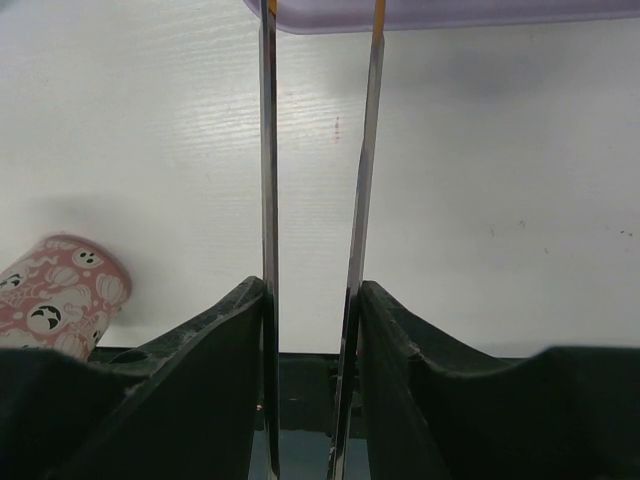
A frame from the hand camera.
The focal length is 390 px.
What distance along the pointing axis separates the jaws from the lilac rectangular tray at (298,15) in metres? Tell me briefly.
0.131 meters or so.

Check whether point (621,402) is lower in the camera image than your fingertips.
Yes.

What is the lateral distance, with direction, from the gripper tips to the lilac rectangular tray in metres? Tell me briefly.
Something like 0.007 meters left.

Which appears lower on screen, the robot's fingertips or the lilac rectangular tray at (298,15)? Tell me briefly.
In the camera image, the robot's fingertips appear lower than the lilac rectangular tray at (298,15).

